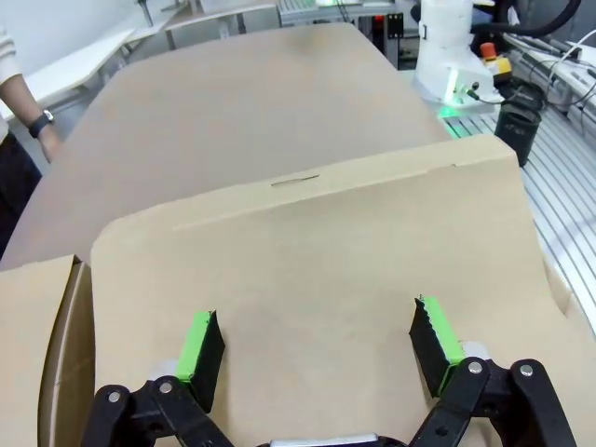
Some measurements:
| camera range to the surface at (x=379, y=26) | 157 cm |
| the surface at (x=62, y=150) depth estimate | 47 cm |
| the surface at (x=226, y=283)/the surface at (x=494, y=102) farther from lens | The surface at (x=494, y=102) |
